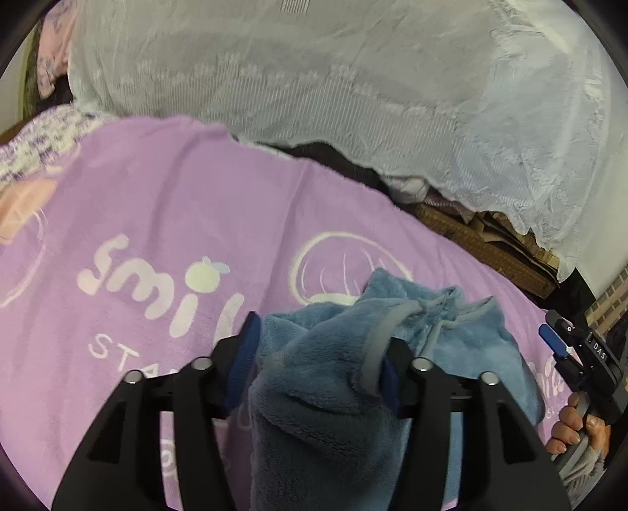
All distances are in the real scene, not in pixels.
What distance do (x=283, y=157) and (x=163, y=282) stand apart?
30.9 cm

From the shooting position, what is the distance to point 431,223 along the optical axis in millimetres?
490

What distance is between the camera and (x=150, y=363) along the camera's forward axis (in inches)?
5.10

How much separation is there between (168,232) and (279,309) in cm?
13.8

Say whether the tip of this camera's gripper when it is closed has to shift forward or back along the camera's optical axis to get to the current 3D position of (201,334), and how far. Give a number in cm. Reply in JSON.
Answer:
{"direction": "forward", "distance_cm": 3.3}

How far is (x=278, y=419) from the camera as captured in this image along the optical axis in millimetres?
95

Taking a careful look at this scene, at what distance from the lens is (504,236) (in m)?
0.488

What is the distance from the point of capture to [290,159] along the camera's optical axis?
1.322ft

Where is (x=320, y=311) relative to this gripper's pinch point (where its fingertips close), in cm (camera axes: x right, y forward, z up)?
(0.8, 7.5, -1.2)

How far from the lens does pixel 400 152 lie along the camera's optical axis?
44.0 cm

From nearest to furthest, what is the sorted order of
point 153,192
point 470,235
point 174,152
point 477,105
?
point 153,192
point 174,152
point 477,105
point 470,235

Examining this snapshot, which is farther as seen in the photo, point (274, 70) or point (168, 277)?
point (274, 70)

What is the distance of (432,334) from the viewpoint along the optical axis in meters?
0.203

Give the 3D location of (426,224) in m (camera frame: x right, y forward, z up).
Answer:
(0.256, 0.491, 0.076)

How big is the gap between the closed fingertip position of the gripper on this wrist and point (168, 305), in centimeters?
12.0

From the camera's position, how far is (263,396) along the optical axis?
0.101m

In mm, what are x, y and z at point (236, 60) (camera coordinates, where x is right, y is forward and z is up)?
(-150, 345, 395)

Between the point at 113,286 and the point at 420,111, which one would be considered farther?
the point at 420,111

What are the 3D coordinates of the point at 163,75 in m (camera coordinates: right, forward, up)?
(-0.333, 0.345, 0.409)

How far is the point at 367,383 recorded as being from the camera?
3.57 inches

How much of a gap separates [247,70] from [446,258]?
19.88 inches

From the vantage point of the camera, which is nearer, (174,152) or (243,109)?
(174,152)

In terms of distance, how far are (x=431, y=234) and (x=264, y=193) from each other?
0.272m

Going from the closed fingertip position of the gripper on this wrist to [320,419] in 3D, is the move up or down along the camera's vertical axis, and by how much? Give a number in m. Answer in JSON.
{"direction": "down", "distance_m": 0.039}

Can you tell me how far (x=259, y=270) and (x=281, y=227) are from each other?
6.8cm

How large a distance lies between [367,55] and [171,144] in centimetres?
38.9

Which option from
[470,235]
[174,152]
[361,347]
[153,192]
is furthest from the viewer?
[470,235]
